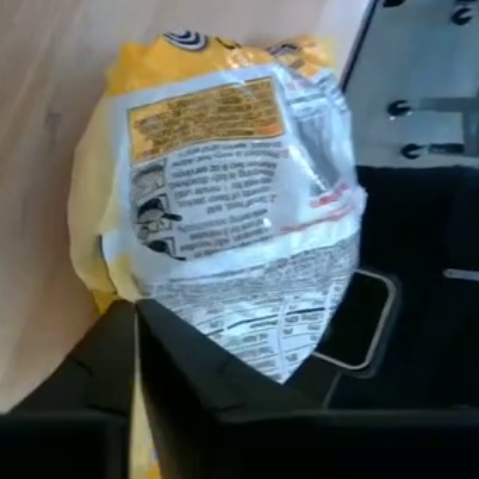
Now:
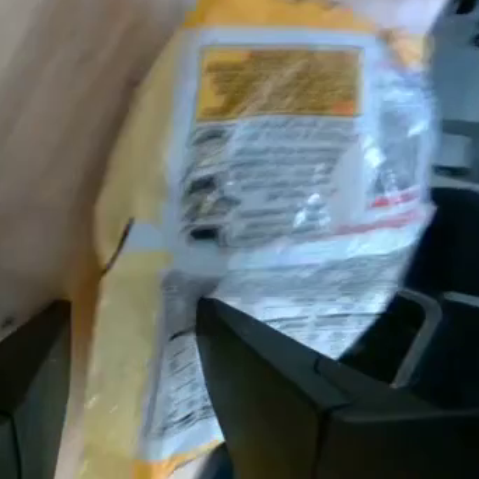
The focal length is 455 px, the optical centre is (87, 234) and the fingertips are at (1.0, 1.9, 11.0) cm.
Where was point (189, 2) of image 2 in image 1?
[97, 49]
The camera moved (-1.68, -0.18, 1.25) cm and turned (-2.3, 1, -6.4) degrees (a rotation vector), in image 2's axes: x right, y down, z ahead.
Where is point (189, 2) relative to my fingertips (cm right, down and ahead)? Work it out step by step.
In image 1: (97, 49)
Lens distortion: small
Without the rotation = (97, 49) rotated by (2.3, -1, 6.4) degrees = (111, 29)
Parallax in x = 111 - 189 = -78 px
Pixels from centre = 111 - 87 = 24 px
Depth = (focal length × move right - pixels from centre × move ahead) / parallax = (455 × (-1.68) - 24 × 1.25) / (-78) = (-764.4 - 30) / (-78) = -794.4 / (-78) = 10.2 cm
Right of the camera = (x - centre x) × depth / focal length = (189 - 87) × 10.2 / 455 = 2.3 cm
Down from the camera = (y - centre y) × depth / focal length = (2 - 234) × 10.2 / 455 = -5.2 cm
From the fingertips = (right, down, depth) - fingertips = (2.3, -5.2, 10.2) - (1.0, 1.9, 11.0) = (1.3, -7.1, -0.8) cm
Would the fingertips close on that exact spot? no
